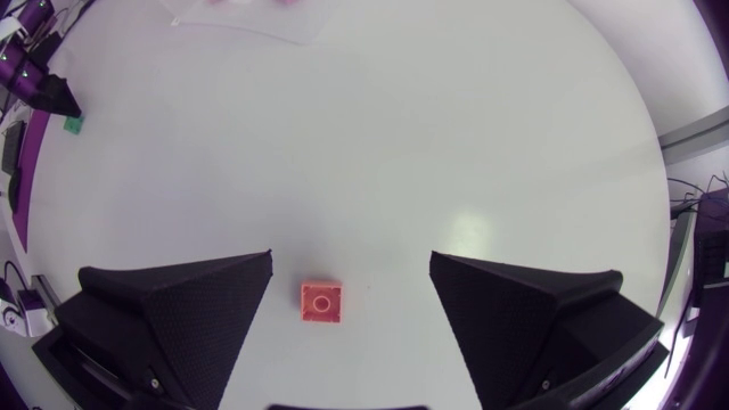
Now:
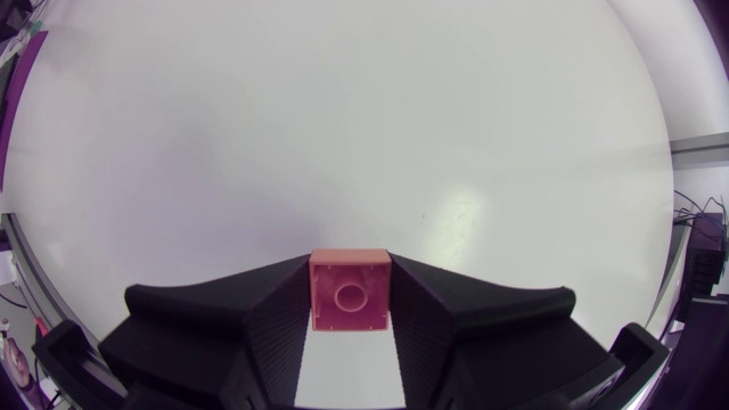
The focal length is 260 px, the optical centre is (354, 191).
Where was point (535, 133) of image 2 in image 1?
[478, 195]
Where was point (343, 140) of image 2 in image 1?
[299, 235]
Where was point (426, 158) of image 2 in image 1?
[367, 241]
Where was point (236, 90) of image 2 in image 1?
[217, 198]
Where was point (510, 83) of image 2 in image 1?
[450, 153]
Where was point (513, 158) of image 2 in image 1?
[452, 226]
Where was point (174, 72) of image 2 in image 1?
[169, 180]
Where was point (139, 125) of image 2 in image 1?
[150, 223]
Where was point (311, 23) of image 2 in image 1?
[266, 132]
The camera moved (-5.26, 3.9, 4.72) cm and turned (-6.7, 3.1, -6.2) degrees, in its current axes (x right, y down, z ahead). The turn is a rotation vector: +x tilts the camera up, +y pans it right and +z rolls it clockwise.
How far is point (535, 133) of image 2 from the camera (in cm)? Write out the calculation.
Match in image 1: (478, 195)
Lens distortion: too large to triangulate
Depth by eye ≈ 17.9 cm
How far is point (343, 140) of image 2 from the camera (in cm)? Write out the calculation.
Match in image 1: (299, 235)
Lens distortion: small
Corrected for the turn = (299, 235) rotated by (6.7, -3.1, 6.2) degrees = (282, 198)
Shift in x = 282 - 343 = -61 px
Pixels from centre = 282 - 354 = -72 px
Depth = (focal length × move right - pixels from centre × move ahead) / shift = (260 × (-5.26) - (-72) × 4.72) / (-61) = (-1367.6 - (-339.84)) / (-61) = -1027.76 / (-61) = 16.8 cm
